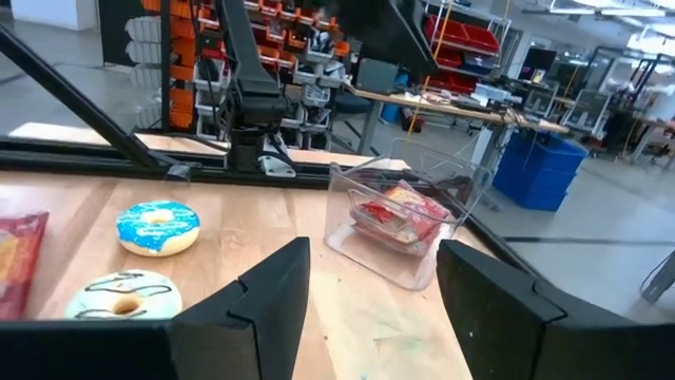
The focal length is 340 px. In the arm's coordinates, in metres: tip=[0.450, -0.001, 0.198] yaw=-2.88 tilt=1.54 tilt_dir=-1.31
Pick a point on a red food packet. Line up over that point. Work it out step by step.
Red food packet: pixel (401, 214)
Where the gripper would land: below the image
Error right in the image ~ 0.081 m
Error up in the image ~ 0.262 m
Image right, in the arm's axes = (cos(yaw), sin(yaw)) = (cos(-2.88), sin(-2.88)) = (-0.966, -0.259)
Image up, in the arm's axes = (-sin(yaw), cos(yaw)) = (0.259, -0.966)
Move = error right * image right + error up * image up = 0.081 * (-0.966, -0.259) + 0.262 * (0.259, -0.966) = (-0.010, -0.274) m
New position = tip + move = (0.450, -0.001) + (-0.010, -0.274) = (0.440, -0.275) m
Distance to move = sqrt((-0.010)**2 + (-0.274)**2) = 0.274 m
Lined up before the move (within 0.02 m)? 0.274 >= 0.02, so no
